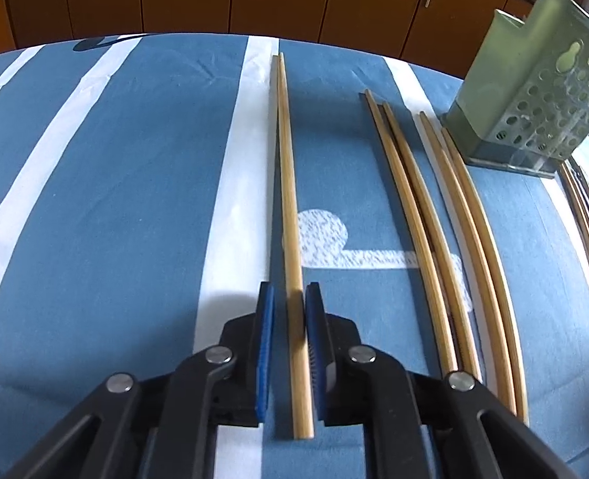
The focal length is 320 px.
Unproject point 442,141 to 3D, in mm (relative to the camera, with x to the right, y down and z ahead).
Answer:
(114, -73, 220)

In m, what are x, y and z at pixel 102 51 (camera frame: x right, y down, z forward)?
(-0.180, -0.172, 0.222)

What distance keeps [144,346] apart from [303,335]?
63 mm

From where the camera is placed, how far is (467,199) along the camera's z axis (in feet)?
0.62

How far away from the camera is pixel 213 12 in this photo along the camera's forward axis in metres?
1.04

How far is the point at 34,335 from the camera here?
103 mm

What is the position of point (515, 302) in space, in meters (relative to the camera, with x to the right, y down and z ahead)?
(0.128, 0.039, 0.152)

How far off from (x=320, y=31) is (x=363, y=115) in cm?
121.1

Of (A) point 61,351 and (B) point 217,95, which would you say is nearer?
(A) point 61,351

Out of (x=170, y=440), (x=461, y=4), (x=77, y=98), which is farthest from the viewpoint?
(x=461, y=4)

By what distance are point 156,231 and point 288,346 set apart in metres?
0.08

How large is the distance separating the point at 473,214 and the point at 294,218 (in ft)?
0.38

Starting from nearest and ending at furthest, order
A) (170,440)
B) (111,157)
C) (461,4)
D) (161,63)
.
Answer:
(170,440)
(111,157)
(161,63)
(461,4)

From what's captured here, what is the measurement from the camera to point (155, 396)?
0.07 metres

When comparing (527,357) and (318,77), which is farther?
(318,77)

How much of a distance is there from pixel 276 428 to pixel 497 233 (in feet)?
0.56

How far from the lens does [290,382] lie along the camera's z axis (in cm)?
11.6

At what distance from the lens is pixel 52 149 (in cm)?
15.6

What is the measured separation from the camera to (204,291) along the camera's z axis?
5.18 inches

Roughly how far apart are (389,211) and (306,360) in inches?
3.73

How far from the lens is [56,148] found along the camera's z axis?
0.517 feet

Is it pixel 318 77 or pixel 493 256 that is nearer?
pixel 493 256

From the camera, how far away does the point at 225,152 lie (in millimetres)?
176
